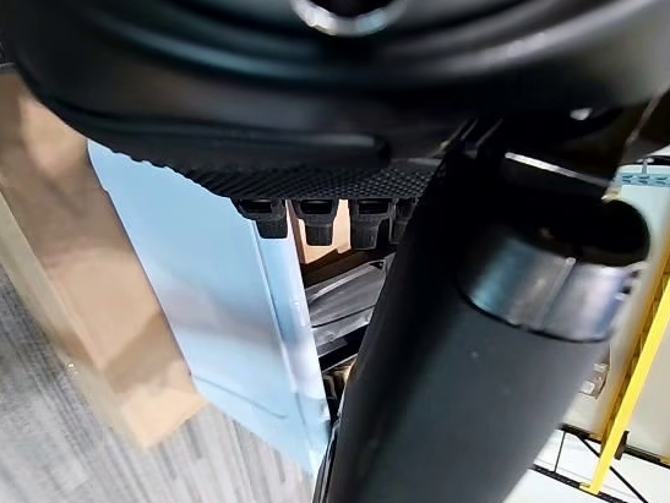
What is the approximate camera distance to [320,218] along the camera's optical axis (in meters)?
0.15

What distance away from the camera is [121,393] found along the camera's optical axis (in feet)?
1.75

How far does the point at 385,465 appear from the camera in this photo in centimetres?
7.1

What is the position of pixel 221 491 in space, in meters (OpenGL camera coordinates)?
(-0.288, -0.608, -0.921)

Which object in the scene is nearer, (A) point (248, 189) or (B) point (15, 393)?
(A) point (248, 189)

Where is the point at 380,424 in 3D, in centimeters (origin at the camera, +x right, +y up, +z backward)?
(0.9, -3.3, -6.9)

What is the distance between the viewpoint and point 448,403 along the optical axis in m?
0.06

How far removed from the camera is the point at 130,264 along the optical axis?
522 millimetres

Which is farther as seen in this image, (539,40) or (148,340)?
(148,340)

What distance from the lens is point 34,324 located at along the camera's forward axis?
560 millimetres

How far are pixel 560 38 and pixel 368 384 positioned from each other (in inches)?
2.39

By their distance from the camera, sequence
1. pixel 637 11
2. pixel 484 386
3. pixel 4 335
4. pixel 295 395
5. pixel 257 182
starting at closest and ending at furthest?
pixel 637 11 < pixel 484 386 < pixel 257 182 < pixel 295 395 < pixel 4 335

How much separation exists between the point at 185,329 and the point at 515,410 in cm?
55.5

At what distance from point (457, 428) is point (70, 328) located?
22.33 inches

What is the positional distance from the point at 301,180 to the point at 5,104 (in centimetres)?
48.2

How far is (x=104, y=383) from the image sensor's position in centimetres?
52.8

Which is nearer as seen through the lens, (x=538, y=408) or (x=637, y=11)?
(x=637, y=11)

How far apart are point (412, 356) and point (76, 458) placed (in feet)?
2.65

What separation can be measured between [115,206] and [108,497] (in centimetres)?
57.4

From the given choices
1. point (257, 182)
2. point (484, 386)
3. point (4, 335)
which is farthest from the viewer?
point (4, 335)

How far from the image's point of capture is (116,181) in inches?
18.36

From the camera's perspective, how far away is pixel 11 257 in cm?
49.1

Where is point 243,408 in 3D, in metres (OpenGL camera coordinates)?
(-0.135, -0.230, -0.537)
